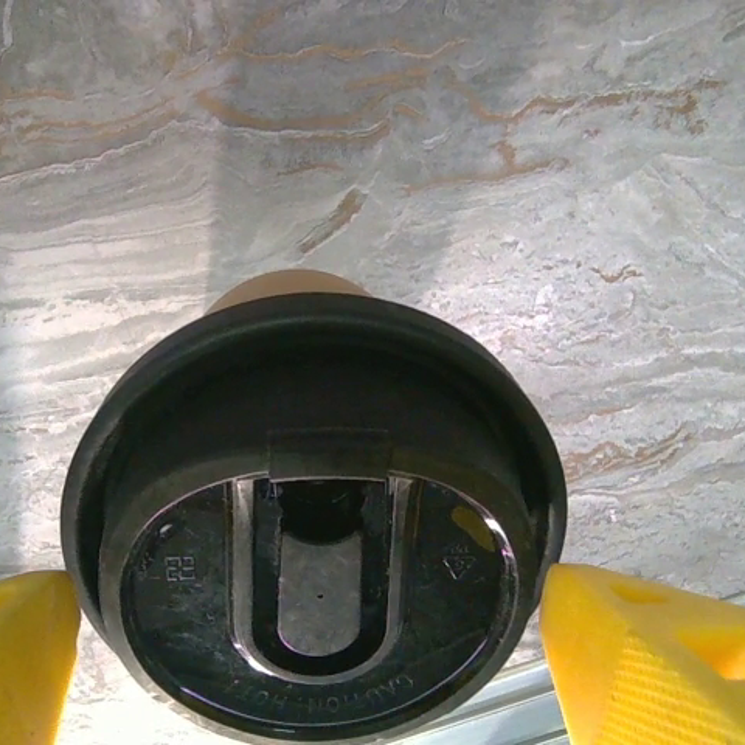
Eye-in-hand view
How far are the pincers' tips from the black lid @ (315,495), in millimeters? 18
